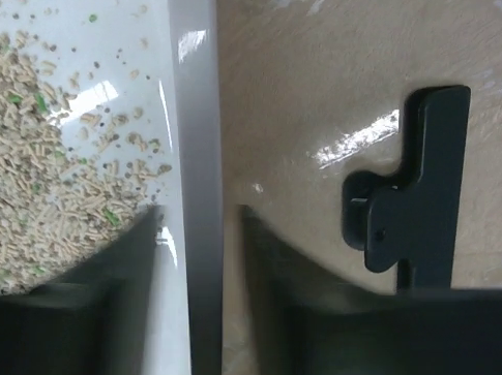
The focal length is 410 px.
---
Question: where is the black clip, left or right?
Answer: right

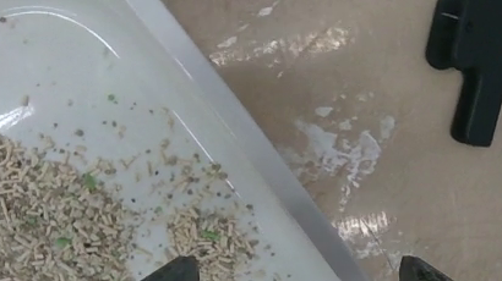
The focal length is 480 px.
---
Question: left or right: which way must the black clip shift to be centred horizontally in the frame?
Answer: left

